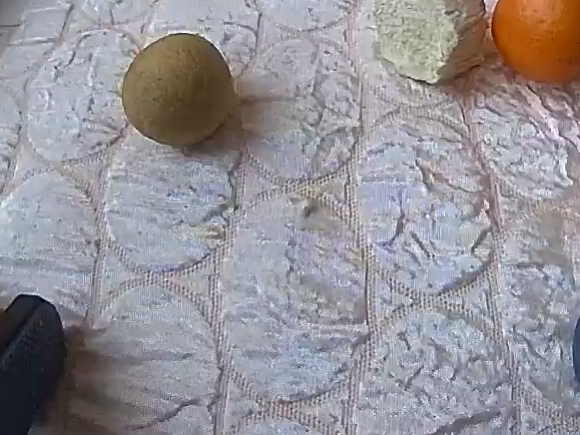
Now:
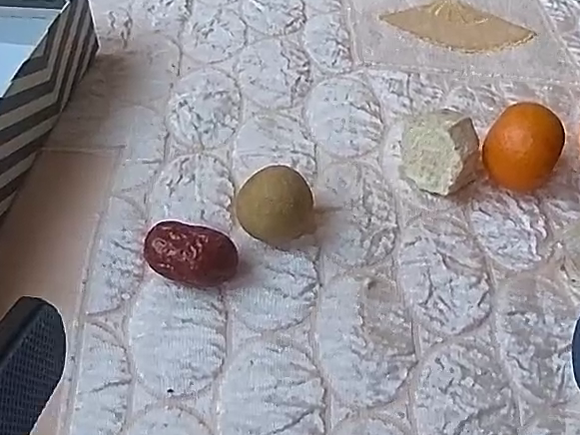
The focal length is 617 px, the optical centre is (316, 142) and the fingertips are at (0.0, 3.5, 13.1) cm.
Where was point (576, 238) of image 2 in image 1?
out of view
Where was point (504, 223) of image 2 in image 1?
[521, 128]
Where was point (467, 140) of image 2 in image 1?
[466, 2]
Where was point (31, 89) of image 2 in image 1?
out of view
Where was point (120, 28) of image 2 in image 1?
out of view
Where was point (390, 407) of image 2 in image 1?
[318, 404]
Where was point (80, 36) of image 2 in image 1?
out of view
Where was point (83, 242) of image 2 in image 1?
out of view
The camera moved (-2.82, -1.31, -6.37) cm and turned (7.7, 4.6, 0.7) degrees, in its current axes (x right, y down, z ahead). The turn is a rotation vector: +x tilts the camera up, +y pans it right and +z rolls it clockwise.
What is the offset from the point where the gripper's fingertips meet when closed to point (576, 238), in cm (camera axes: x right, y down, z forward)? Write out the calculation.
In image 1: out of view, so can't triangulate
Depth by eye: about 18.0 cm
Right of the camera: about 8.2 cm
Down from the camera: about 3.0 cm
From the fingertips = (right, down, depth) - fingertips = (8.2, 3.0, 18.0) - (0.0, 3.5, 13.1) = (8.2, -0.5, 4.9) cm
If I closed now, would that point be between the fingertips? no
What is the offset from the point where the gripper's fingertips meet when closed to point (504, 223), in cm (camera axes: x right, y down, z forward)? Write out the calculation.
In image 1: (521, 128)
Lens distortion: too large to triangulate
Depth by eye: about 20.6 cm
Right of the camera: about 6.5 cm
Down from the camera: about 2.8 cm
From the fingertips = (right, down, depth) - fingertips = (6.5, 2.8, 20.6) - (0.0, 3.5, 13.1) = (6.5, -0.7, 7.5) cm
If I closed now, would that point be between the fingertips? no
